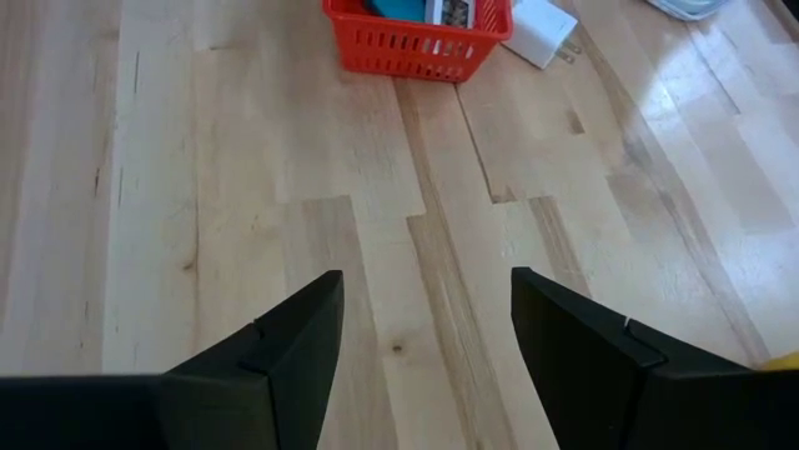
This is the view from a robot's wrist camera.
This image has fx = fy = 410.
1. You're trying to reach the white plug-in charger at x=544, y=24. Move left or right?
Right
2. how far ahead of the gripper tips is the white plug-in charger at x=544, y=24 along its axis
Around 228 millimeters
